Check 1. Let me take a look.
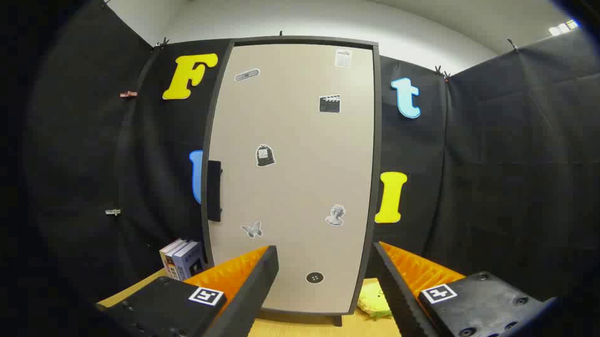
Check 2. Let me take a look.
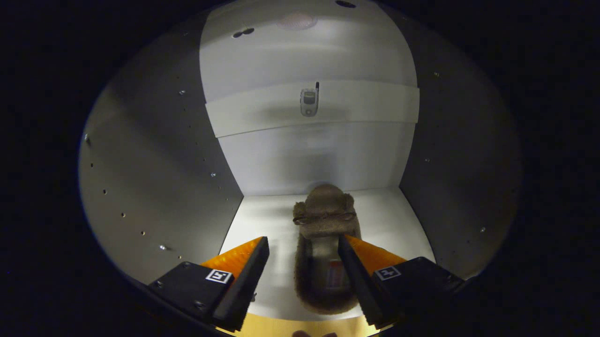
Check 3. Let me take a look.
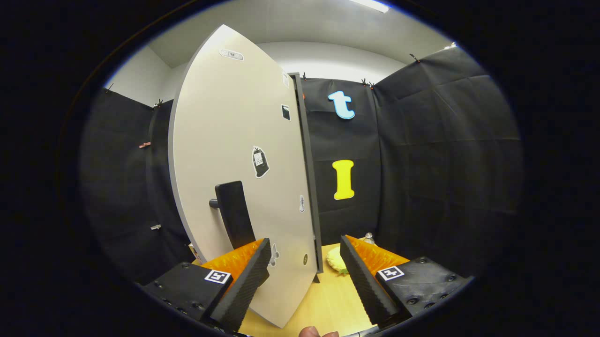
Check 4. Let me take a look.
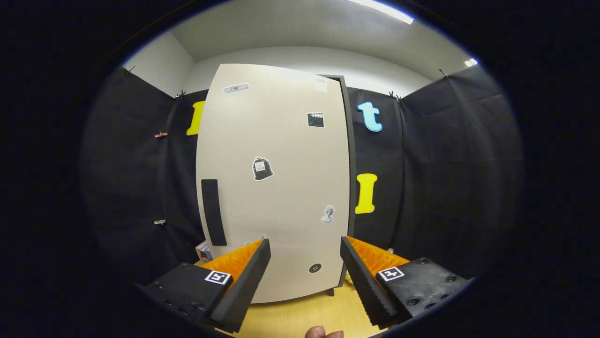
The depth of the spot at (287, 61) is 91.7 centimeters.
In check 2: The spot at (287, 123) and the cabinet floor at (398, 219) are 25.1 centimeters apart.
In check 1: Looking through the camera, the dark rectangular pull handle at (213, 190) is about 43.5 centimeters away.
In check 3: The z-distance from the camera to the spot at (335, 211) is 107.0 centimeters.
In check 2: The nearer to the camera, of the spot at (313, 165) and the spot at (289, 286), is the spot at (289, 286).
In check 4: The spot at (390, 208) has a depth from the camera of 98.7 centimeters.
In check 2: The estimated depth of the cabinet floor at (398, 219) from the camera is 21.3 centimeters.
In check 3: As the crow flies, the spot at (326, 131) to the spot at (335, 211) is 65.3 centimeters.
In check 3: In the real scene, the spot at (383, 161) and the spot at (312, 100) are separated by 72.7 centimeters, point to point.
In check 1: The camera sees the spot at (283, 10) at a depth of 94.4 centimeters.
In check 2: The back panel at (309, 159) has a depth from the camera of 25.0 centimeters.
